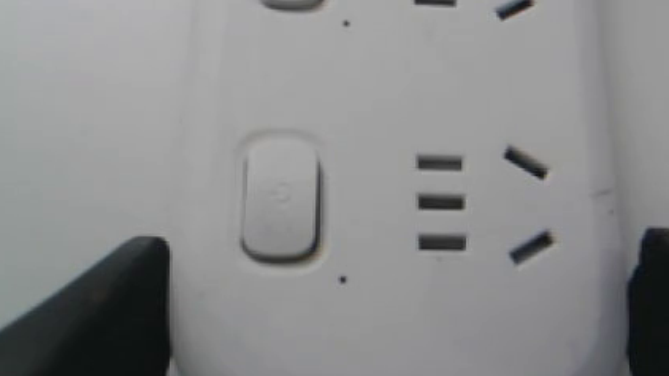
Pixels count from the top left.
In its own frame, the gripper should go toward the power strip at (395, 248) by 0.1 in to the left and 0.4 in up.
